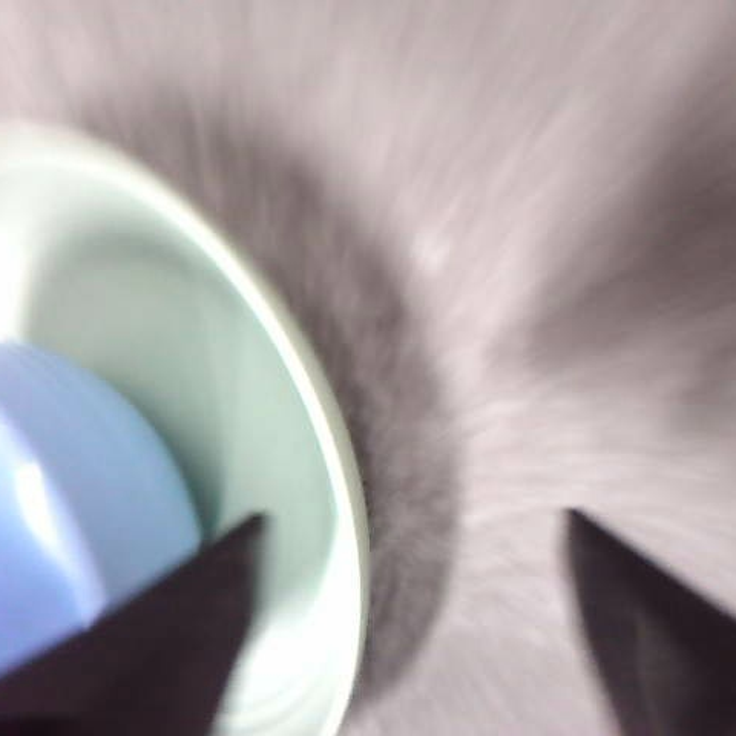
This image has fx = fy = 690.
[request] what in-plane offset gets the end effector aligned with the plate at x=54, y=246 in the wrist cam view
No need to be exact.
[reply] Left: 11 cm, up: 3 cm
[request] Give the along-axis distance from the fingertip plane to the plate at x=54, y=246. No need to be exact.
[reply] About 11 cm
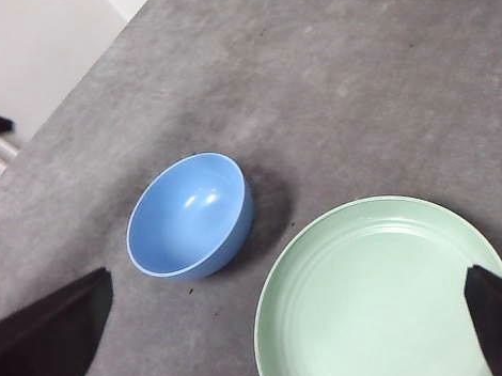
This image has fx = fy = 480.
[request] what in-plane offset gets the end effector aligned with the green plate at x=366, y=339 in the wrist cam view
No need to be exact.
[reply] Right: 6 cm, down: 19 cm
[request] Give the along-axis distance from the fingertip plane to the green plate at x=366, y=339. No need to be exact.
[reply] About 20 cm
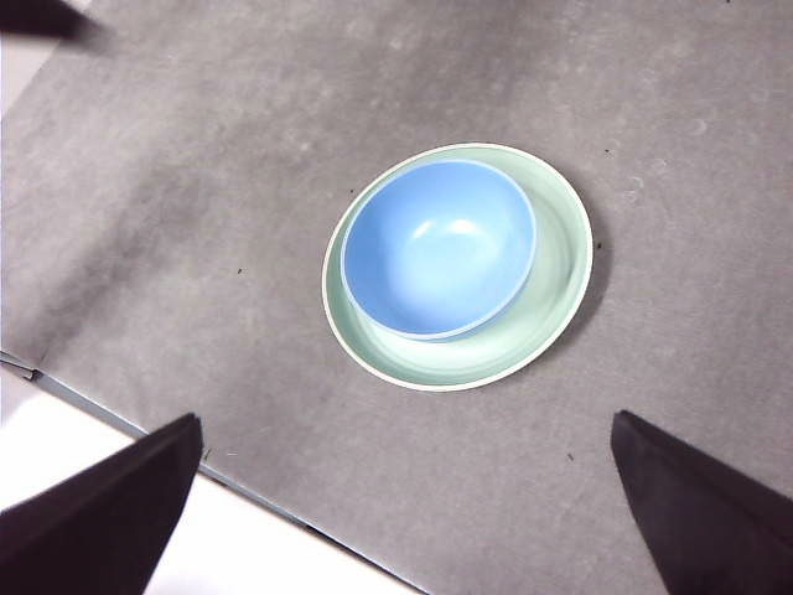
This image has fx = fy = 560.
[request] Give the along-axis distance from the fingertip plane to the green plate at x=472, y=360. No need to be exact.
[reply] About 25 cm
